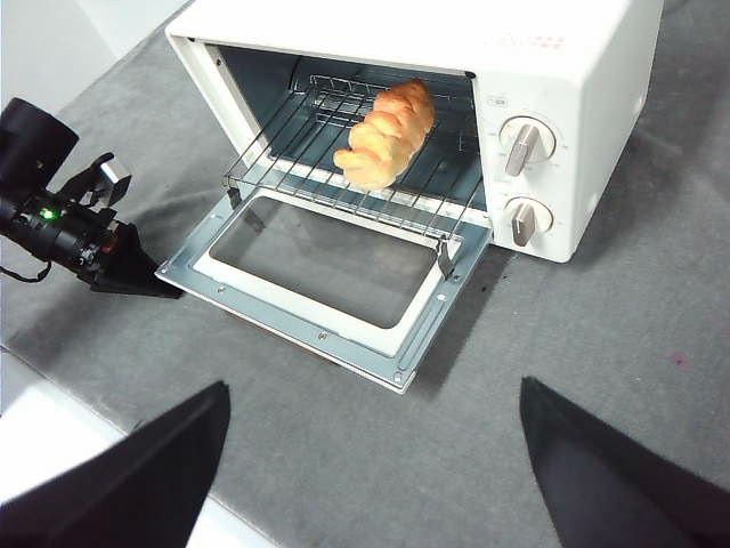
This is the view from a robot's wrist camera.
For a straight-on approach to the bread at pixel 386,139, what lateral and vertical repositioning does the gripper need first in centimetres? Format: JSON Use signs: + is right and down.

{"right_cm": 0.9, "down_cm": -2.1}

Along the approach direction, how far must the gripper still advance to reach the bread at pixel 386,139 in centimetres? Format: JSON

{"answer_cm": 32.5}

